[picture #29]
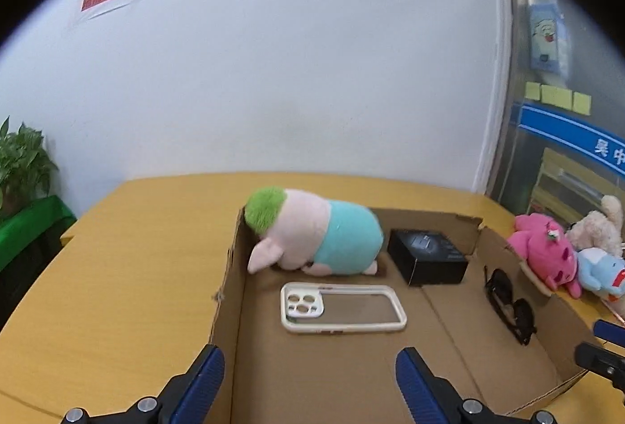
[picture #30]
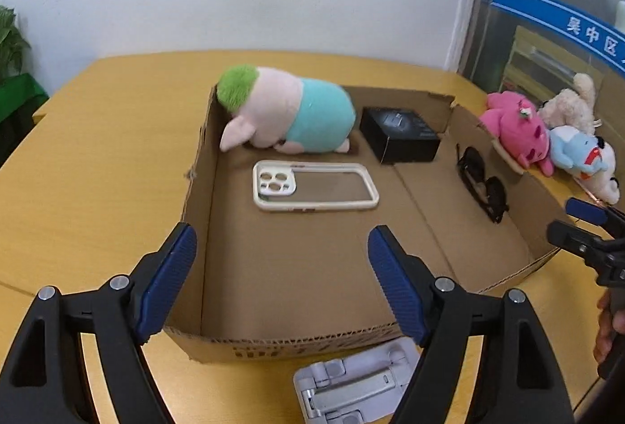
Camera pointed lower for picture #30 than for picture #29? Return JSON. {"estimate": "yes"}
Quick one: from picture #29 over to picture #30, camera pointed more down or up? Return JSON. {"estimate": "down"}
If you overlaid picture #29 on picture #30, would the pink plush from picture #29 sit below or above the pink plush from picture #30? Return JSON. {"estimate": "below"}
